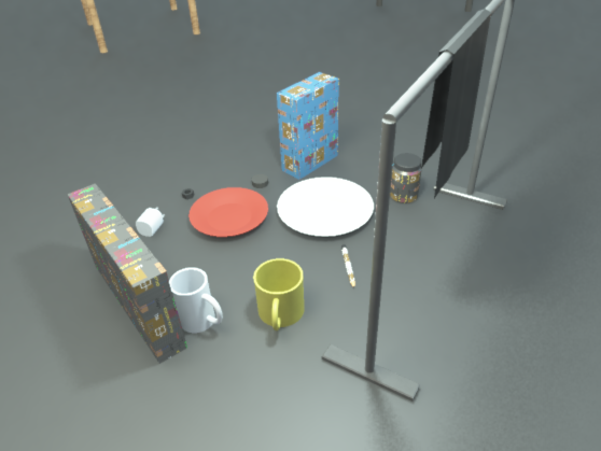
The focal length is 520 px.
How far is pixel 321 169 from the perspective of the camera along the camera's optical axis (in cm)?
132.7

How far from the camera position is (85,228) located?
0.942m

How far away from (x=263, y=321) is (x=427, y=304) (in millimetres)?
303

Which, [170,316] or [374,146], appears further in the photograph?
[374,146]

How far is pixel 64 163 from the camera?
1399 mm

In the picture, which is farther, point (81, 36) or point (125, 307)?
point (81, 36)

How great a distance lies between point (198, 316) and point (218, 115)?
2.731 ft

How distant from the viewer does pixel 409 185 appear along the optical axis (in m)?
1.167

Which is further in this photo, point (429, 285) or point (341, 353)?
point (429, 285)

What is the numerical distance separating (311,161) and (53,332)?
0.696 metres

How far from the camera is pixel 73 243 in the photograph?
3.729 feet

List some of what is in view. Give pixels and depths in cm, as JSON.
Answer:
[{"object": "box", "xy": [308, 124], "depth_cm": 122.7}, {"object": "charger", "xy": [150, 222], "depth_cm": 112.3}, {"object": "plate", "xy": [325, 206], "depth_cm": 120.2}]

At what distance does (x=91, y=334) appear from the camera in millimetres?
939

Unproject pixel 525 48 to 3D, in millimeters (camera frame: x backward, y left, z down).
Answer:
(-1873, -798, -628)

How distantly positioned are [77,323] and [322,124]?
0.706 meters

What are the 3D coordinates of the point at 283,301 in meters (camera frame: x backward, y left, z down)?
(-0.896, 0.029, 0.131)

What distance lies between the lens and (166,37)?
2.129 metres

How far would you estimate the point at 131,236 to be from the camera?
0.854m
